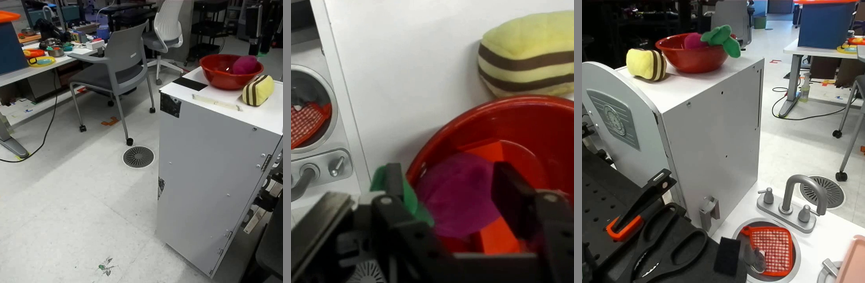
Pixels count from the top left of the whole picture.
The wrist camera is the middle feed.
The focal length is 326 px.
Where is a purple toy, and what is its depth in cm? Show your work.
Location: (455, 193)
Opposite edges: (444, 159), (482, 228)
Apparent size = √((482 - 444)² + (228 - 159)²) = 79 px
Real size ≈ 4.8 cm
Depth = focal length · real size / apparent size = 326 · 4.8 / 79 = 19.8 cm
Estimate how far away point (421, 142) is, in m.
0.24
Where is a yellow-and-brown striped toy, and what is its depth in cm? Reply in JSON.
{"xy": [559, 51], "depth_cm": 18.3}
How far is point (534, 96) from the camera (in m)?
0.18
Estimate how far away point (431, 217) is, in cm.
18.5
